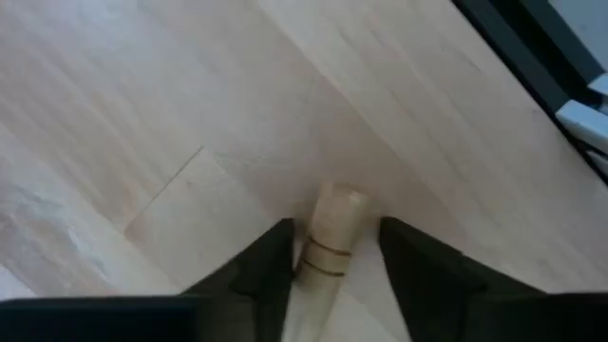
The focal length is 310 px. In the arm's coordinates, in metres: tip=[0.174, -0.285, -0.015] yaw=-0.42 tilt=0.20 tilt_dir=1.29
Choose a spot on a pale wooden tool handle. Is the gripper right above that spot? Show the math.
Pale wooden tool handle: at (340, 209)
Spot straight below the gripper: (334, 227)
Gap right in the image: about 0.001 m
Gap up in the image: about 0.010 m
Image right, in the arm's axes = (cos(yaw), sin(yaw)) = (cos(-0.42), sin(-0.42)) = (0.913, -0.408)
Image up, in the arm's axes = (-sin(yaw), cos(yaw)) = (0.408, 0.913)
Move = gap right * image right + gap up * image up = 0.001 * (0.913, -0.408) + 0.010 * (0.408, 0.913) = (0.005, 0.009) m
New position = tip + move = (0.174, -0.285) + (0.005, 0.009) = (0.179, -0.276) m
Length of the move = sqrt(0.005^2 + 0.009^2) = 0.010 m
Lined up (within 0.02 m)? 0.010 < 0.02, so yes
